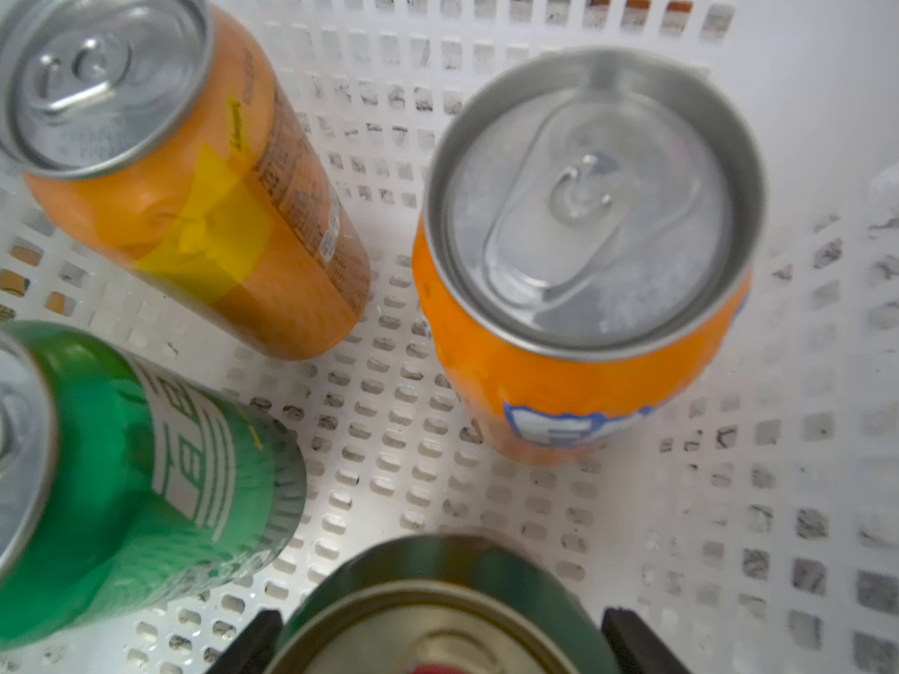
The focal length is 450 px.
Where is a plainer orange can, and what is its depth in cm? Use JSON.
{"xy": [596, 193], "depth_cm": 7.0}
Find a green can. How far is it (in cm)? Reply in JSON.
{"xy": [31, 488], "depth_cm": 7.4}
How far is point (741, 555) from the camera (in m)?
0.125
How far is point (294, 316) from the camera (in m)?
0.152
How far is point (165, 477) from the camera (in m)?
0.095
